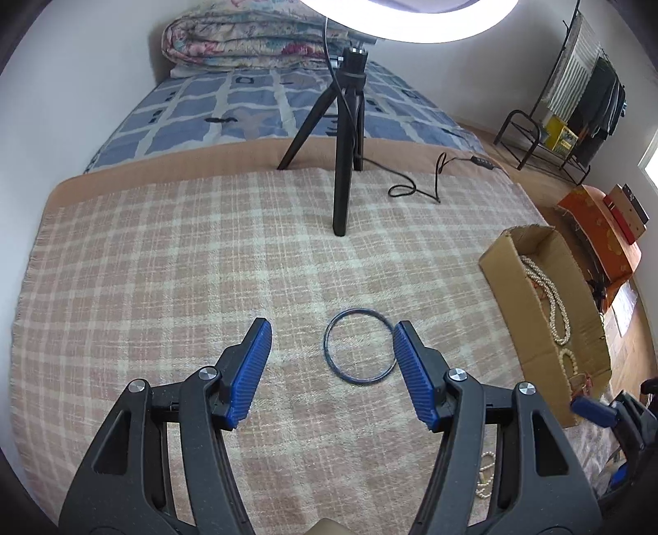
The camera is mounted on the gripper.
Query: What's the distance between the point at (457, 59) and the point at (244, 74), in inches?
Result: ~55.9 in
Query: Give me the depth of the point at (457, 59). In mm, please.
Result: ~1116 mm
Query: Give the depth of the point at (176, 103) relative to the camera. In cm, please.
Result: ~48.5 cm
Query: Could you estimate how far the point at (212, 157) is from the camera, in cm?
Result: ~32.7 cm
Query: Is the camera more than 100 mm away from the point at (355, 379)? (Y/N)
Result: Y
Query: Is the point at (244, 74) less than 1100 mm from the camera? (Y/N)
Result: Y
